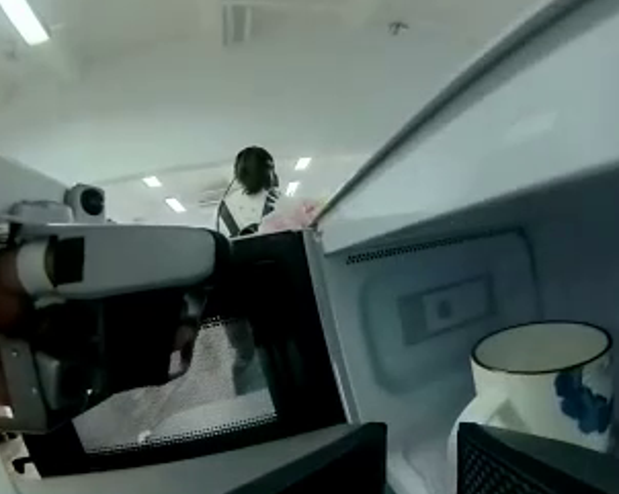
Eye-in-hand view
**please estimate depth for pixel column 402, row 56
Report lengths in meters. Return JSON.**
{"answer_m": 3.35}

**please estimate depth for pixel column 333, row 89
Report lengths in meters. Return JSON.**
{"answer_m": 3.31}

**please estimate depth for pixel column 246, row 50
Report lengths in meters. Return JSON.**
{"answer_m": 3.17}

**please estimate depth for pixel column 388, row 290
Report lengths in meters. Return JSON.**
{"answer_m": 0.28}

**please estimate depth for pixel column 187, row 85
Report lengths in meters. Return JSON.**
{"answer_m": 3.14}

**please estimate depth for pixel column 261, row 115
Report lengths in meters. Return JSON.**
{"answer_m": 3.26}

